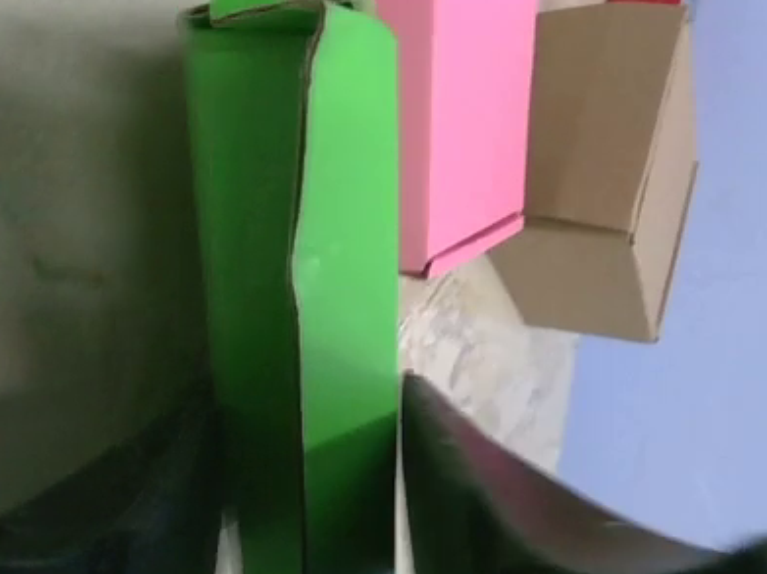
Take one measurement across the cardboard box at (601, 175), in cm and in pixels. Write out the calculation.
Physical size ≈ 14.6 cm
Endpoints: (569, 330), (637, 4)
Apparent size = sqrt((637 - 569)^2 + (330 - 4)^2) = 333 px
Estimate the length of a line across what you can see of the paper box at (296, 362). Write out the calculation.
Physical size ≈ 3.0 cm
Endpoints: (213, 367), (395, 358)
Apparent size = sqrt((395 - 213)^2 + (367 - 358)^2) = 182 px
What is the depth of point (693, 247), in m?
0.500
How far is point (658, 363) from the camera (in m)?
0.511
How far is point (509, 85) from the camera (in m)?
0.244
